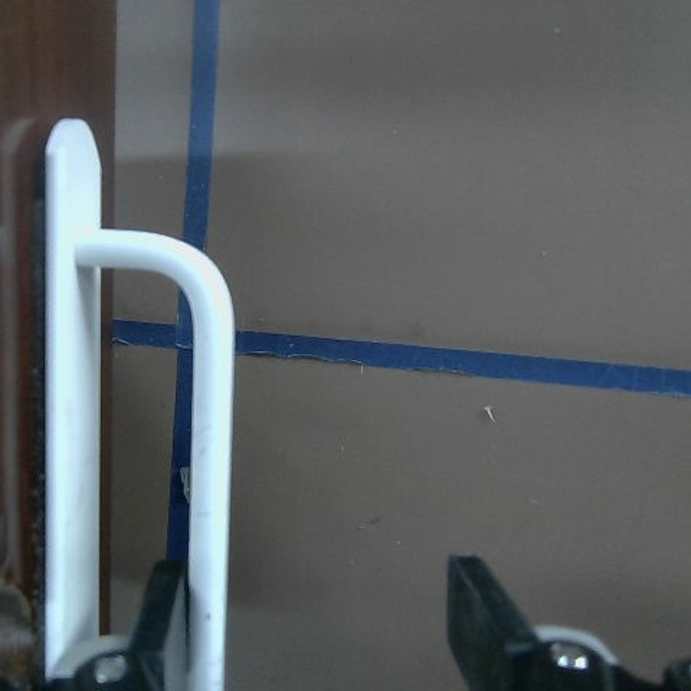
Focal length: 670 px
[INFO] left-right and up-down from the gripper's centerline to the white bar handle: 0.048 m left / 0.080 m up
